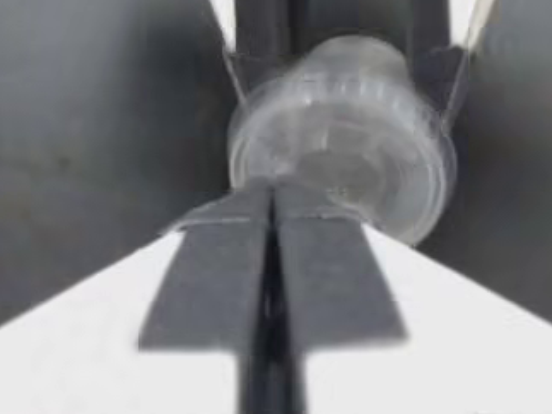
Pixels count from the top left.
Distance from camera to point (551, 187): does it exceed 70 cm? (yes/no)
No.

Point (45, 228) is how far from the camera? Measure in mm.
Approximately 262 mm.

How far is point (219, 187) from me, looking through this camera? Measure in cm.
Approximately 26.6 cm.

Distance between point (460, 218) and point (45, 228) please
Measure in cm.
Approximately 10.0 cm.

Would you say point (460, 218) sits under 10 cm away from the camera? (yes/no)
No.

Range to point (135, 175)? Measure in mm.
Approximately 269 mm.

